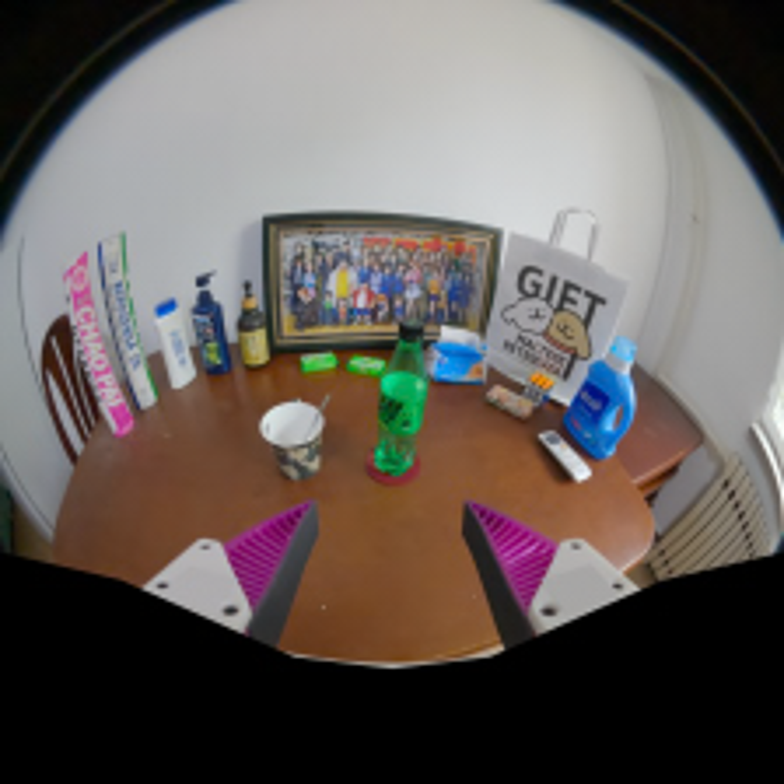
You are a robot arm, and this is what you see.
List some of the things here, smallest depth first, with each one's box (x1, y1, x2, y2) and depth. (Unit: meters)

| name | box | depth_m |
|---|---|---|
| green soda bottle | [374, 322, 427, 476] | 0.369 |
| paper cup | [259, 402, 326, 480] | 0.473 |
| blue detergent bottle | [564, 336, 637, 458] | 0.511 |
| white bottle | [154, 298, 196, 388] | 0.519 |
| white remote control | [539, 430, 592, 483] | 0.555 |
| dark blue pump bottle | [192, 273, 231, 374] | 0.569 |
| white gift bag | [486, 210, 626, 406] | 0.607 |
| brown pump bottle | [238, 280, 270, 368] | 0.649 |
| blue tissue pack | [427, 343, 486, 385] | 0.694 |
| framed group photo | [262, 214, 500, 350] | 0.708 |

